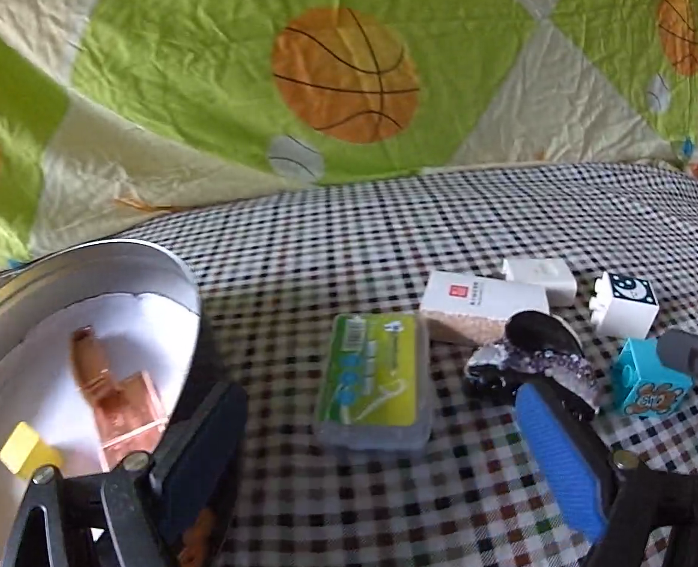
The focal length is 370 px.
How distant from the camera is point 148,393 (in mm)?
168

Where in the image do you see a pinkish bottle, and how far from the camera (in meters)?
[115,390], 0.170 meters

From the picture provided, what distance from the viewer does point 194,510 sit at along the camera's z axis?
71 mm

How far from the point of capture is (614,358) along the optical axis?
0.181 m

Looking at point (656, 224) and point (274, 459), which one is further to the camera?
point (656, 224)

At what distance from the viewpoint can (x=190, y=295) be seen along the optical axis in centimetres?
21.6

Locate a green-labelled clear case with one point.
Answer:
(373, 384)

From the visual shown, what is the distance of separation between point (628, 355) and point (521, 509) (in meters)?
0.100

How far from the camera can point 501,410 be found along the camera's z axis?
0.170 metres

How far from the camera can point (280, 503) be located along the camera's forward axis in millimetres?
142

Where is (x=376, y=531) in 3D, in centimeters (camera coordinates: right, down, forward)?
(1.0, 10.4, 12.8)

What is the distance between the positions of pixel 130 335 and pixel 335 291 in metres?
0.156

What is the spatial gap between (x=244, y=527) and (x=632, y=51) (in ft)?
2.135

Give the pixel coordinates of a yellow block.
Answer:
(28, 450)

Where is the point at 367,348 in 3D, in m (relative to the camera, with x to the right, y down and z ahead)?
(0.009, 0.033, 0.182)

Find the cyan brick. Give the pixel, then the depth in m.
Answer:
[650, 384], 0.132 m

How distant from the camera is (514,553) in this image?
110 mm

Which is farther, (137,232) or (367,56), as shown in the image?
(137,232)

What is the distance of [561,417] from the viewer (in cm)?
7.9

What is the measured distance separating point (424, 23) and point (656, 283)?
0.337 m

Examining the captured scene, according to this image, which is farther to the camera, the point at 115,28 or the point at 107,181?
the point at 107,181
